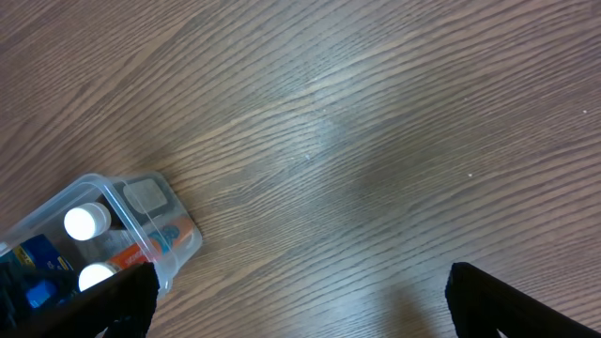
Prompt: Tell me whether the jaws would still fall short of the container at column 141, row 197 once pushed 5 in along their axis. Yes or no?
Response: Yes.

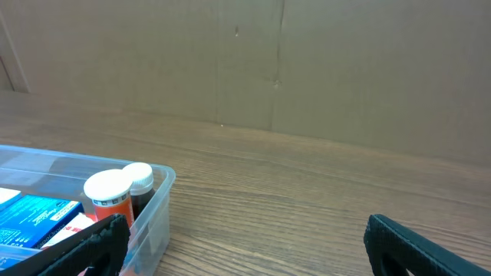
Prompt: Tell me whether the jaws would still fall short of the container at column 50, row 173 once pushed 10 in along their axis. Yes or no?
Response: No.

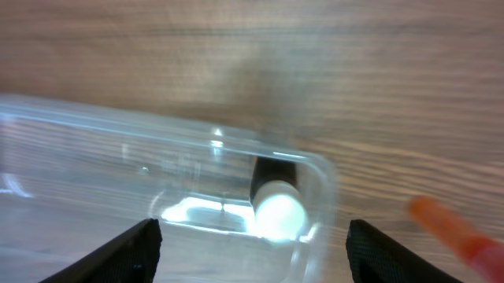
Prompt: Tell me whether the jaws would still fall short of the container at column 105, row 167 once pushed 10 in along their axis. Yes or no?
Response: No.

